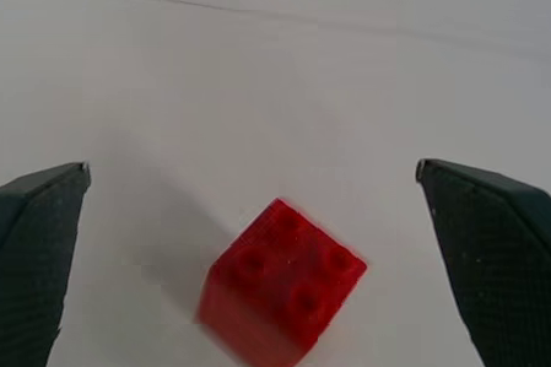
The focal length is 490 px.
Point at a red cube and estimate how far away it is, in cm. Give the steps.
Location: (282, 289)
Endpoints: (230, 246), (324, 330)
Span in pixels = √((324 − 230)² + (330 − 246)²) = 126 px
True span ≈ 3.2 cm
Depth = focal length × true span ÷ span in pixels = 490 × 3.2 ÷ 126 = 12.4 cm
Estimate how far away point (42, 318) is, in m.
0.08
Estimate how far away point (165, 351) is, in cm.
14.2
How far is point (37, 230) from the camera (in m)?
0.08
